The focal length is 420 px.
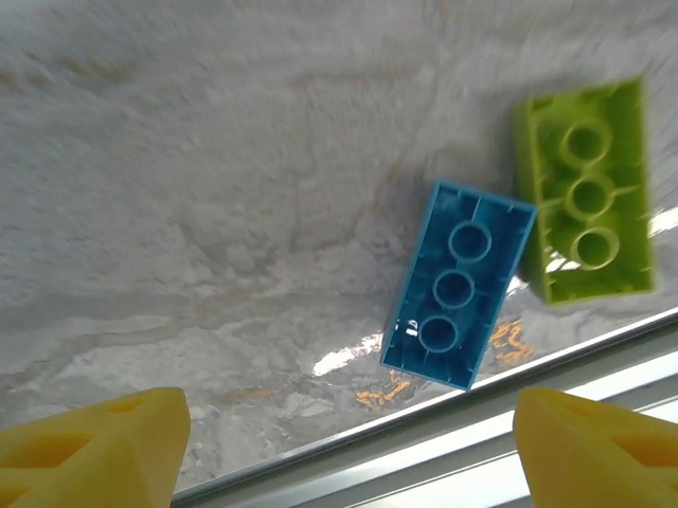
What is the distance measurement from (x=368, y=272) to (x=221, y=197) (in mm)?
63

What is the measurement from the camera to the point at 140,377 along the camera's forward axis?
0.593 ft

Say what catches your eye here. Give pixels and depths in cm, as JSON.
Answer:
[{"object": "lime green brick", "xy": [585, 191], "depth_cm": 12.8}, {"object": "light blue brick", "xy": [458, 279], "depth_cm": 13.7}, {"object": "metal rail", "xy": [445, 423], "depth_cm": 16.9}]

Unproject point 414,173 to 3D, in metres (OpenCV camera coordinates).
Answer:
(0.025, -0.029, 0.150)

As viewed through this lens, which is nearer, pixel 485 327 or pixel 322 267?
pixel 485 327

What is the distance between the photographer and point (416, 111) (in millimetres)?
146

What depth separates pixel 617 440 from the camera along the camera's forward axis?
2.62 inches

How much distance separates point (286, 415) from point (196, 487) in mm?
60

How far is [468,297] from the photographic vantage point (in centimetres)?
13.3

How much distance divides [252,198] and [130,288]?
67 millimetres

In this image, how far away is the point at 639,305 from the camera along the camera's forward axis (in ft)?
0.486

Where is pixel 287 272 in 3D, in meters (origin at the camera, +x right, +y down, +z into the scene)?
(-0.022, 0.007, 0.163)

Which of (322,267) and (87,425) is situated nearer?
(87,425)

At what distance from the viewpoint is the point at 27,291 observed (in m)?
0.180

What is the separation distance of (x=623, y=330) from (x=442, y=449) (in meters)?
0.084

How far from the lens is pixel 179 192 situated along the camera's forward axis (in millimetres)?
163

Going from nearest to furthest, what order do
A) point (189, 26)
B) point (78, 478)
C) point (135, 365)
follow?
point (78, 478)
point (189, 26)
point (135, 365)

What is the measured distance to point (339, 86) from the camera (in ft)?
0.484
